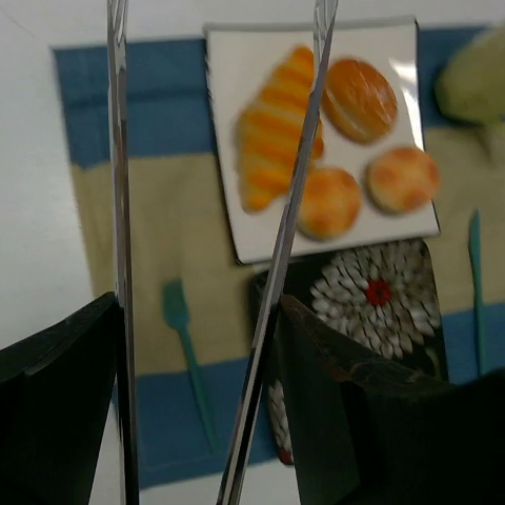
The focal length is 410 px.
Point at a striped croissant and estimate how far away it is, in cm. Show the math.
Position in the image: (270, 123)
Edge pixels: (251, 210), (285, 60)
Size in the image = sqrt((285 - 251)**2 + (210 - 60)**2) = 154 px
Physical size ~ 13.6 cm
Depth = focal length * physical size / size in the image = 410 * 13.6 / 154 = 36.2 cm
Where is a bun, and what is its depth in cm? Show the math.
Position in the image: (360, 99)
Edge pixels: (328, 71), (388, 131)
Size in the image = sqrt((388 - 328)**2 + (131 - 71)**2) = 85 px
Physical size ~ 7.7 cm
Depth = focal length * physical size / size in the image = 410 * 7.7 / 85 = 37.1 cm
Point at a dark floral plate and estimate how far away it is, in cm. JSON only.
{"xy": [374, 291], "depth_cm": 41.3}
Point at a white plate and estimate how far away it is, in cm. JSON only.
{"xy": [243, 55], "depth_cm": 37.2}
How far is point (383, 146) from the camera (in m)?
0.411
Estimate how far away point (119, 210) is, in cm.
36.8
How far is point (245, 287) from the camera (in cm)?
39.6
